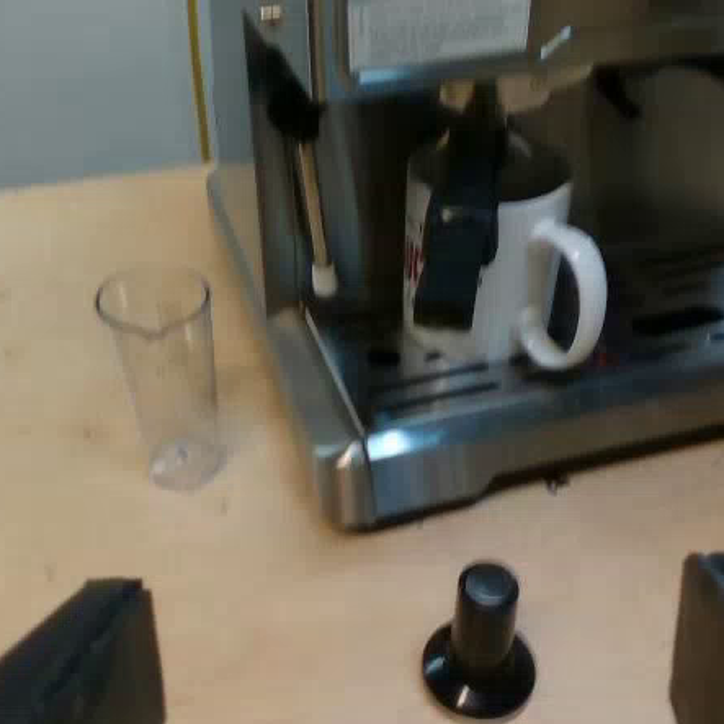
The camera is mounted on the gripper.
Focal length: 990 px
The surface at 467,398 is six centimetres above the tabletop.
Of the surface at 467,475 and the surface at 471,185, the surface at 467,475 is lower.
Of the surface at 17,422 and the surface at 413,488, the surface at 413,488 is higher.
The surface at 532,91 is twenty centimetres above the tabletop.
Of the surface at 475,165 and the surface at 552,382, the surface at 552,382 is lower.
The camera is thirty-eight centimetres above the tabletop.
